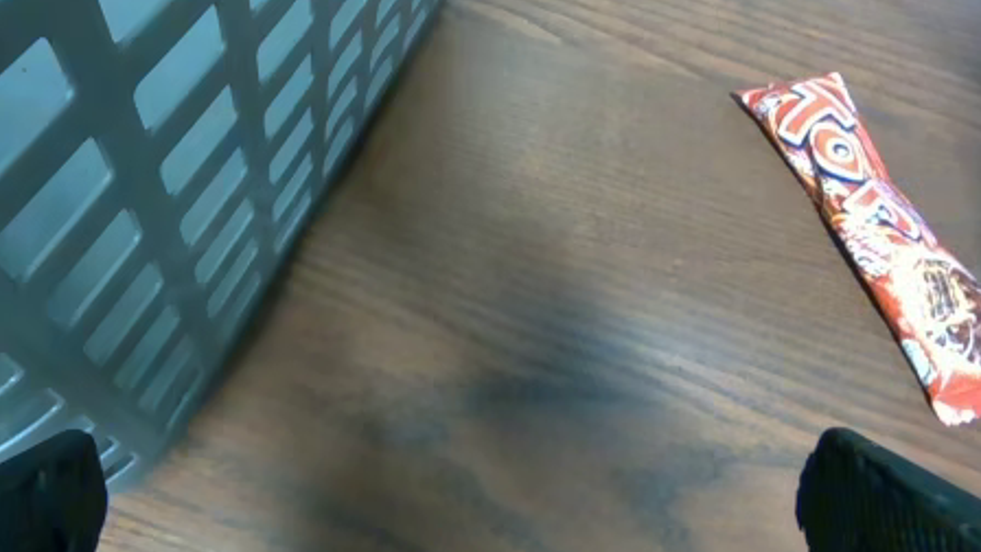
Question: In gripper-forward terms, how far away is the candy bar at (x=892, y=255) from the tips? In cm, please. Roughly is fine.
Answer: approx. 19 centimeters

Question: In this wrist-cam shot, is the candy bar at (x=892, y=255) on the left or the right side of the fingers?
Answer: right

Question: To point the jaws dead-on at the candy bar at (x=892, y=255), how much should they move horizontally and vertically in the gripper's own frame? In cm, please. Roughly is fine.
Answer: right 19 centimeters, then down 7 centimeters

